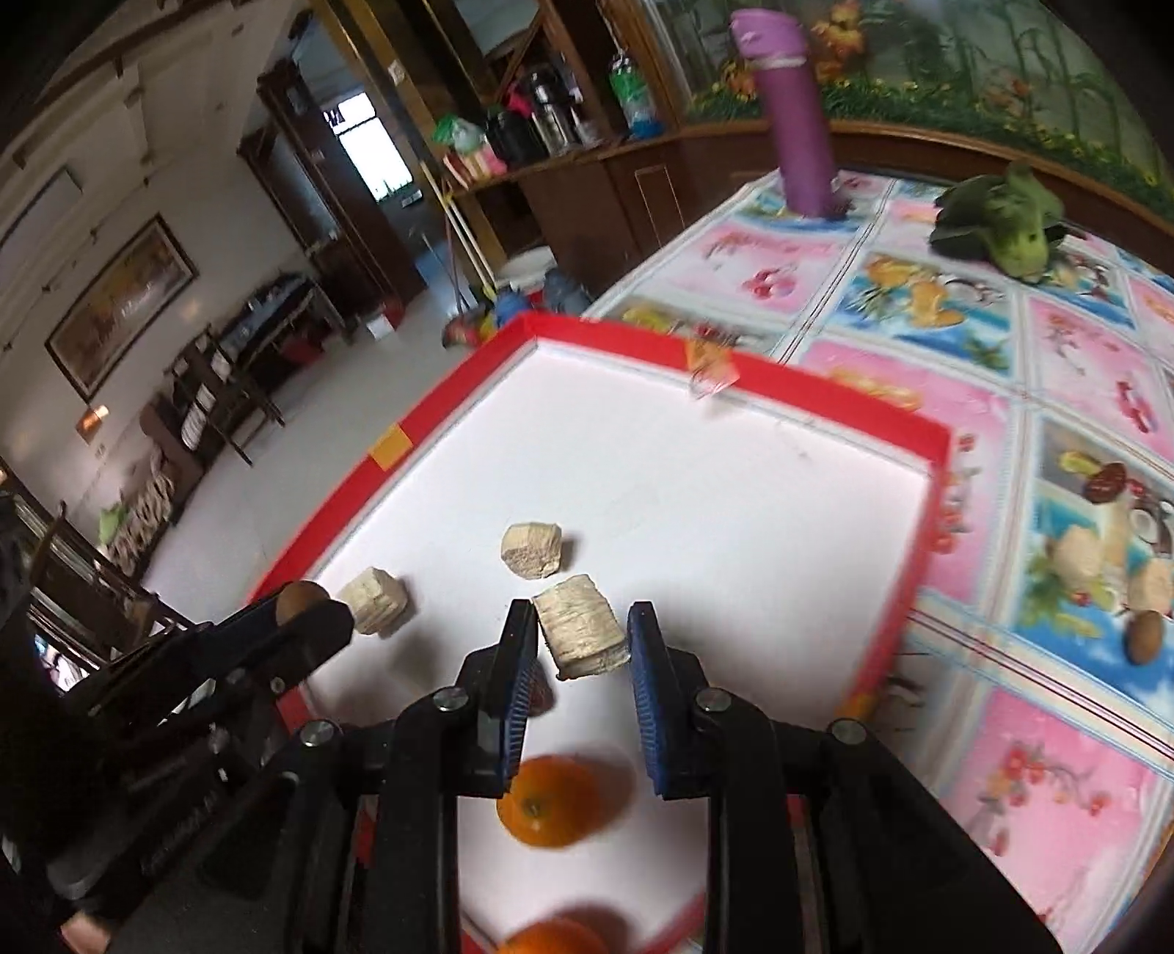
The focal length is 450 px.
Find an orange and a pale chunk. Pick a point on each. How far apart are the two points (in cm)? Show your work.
Orange: pixel (551, 803), depth ≈ 10.3 cm
Pale chunk: pixel (582, 632), depth ≈ 11.1 cm
Gap across the image ≈ 5.0 cm
Depth gap = 11.1 - 10.3 = 0.8 cm
Total distance = √(gap across the image² + depth gap²) = √(5.0² + 0.8²) = 5.1 cm
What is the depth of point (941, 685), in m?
0.10
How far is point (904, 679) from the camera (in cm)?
11.1
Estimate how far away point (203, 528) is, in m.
2.29
